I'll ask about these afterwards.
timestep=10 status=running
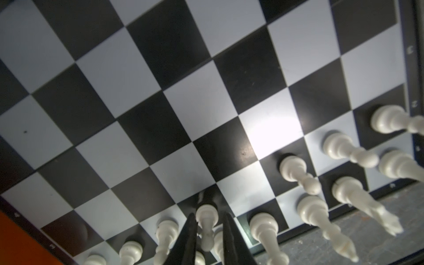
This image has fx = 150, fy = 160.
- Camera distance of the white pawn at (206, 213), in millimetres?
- ~100 mm
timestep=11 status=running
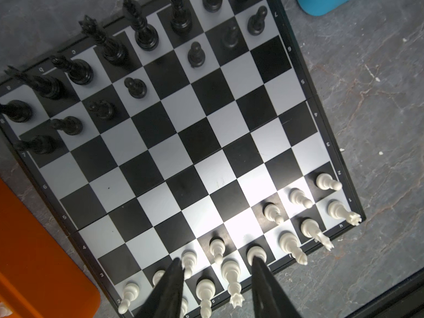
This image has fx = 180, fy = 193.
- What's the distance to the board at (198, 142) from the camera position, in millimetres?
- ~179 mm
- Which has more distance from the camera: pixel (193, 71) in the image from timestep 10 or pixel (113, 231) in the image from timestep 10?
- pixel (113, 231) in the image from timestep 10
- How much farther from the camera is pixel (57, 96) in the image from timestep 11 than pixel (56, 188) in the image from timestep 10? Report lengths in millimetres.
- 72 mm
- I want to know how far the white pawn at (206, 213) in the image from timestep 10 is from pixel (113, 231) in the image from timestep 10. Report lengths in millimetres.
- ~71 mm
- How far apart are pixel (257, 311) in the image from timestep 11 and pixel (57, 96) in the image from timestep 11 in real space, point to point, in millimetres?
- ~214 mm
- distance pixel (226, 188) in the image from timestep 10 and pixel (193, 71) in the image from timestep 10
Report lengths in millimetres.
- ~73 mm
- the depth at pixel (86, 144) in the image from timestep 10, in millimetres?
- ~90 mm
